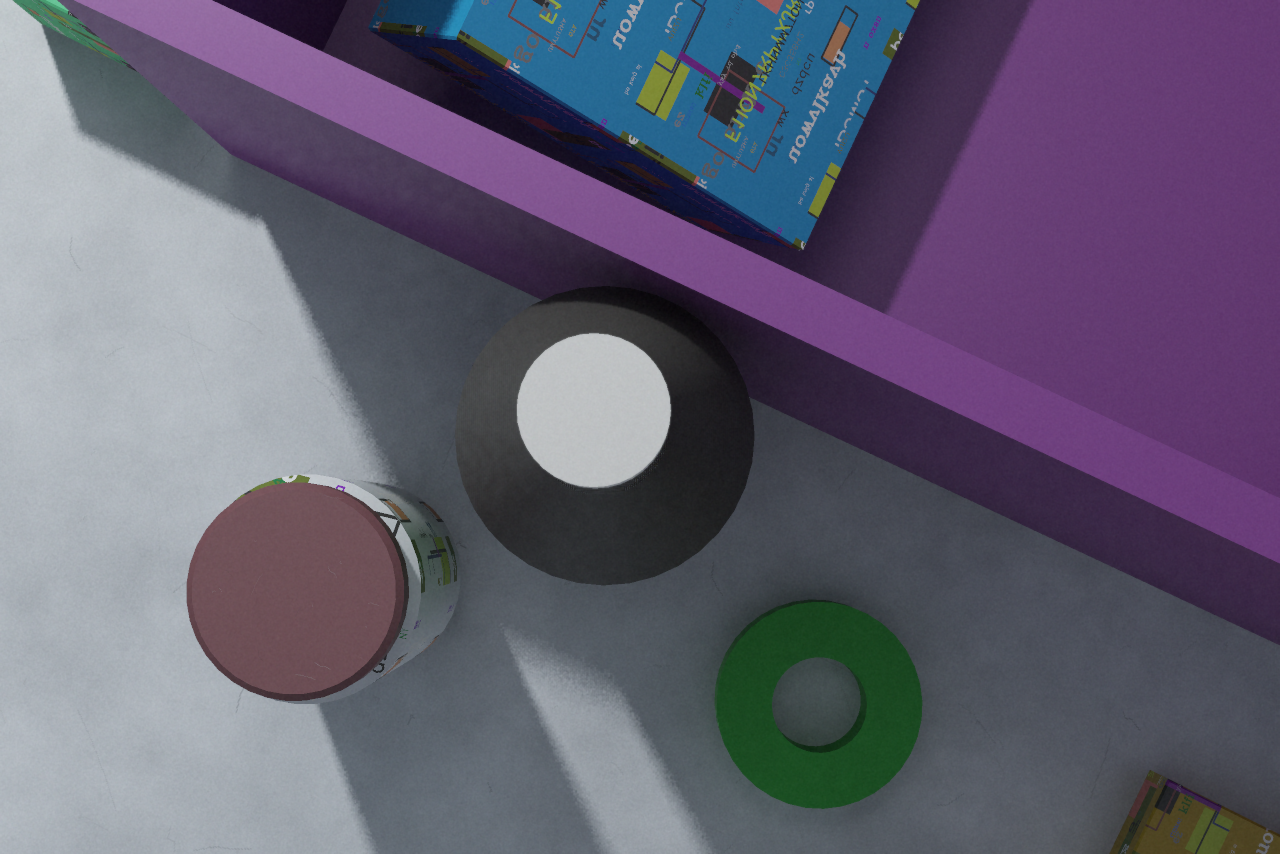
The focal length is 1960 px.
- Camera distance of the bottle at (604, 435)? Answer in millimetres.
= 380
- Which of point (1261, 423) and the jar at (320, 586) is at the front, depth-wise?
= jar at (320, 586)
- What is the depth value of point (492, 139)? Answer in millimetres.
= 465
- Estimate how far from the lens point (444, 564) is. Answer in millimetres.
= 622
